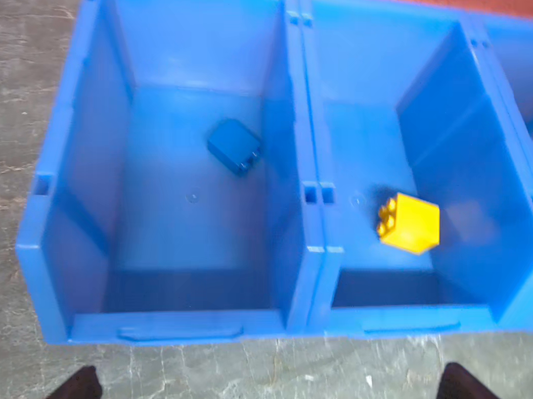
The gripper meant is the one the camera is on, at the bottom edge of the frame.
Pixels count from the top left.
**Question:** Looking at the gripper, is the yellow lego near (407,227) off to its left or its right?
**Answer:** right

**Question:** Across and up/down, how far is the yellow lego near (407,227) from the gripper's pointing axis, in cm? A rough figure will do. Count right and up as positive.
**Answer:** 12, -7

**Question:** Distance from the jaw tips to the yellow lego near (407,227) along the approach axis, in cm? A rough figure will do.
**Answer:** 18

